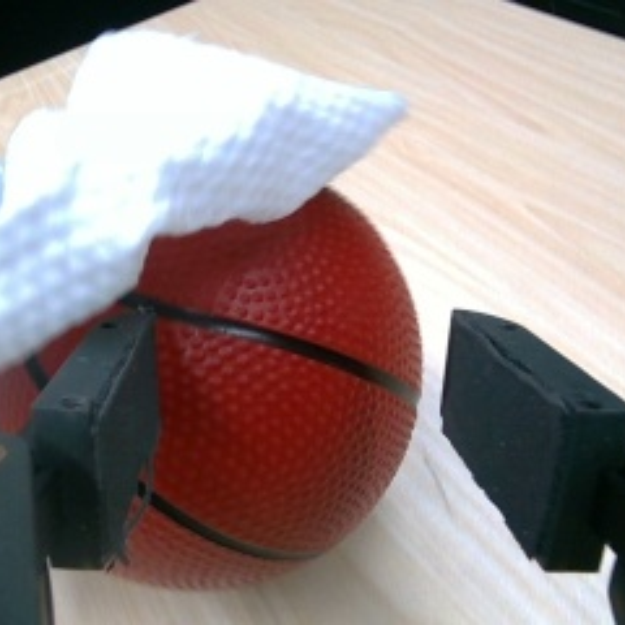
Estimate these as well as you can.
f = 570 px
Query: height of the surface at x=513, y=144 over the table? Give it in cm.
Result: 0.0
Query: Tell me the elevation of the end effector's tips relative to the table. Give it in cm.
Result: 10.9
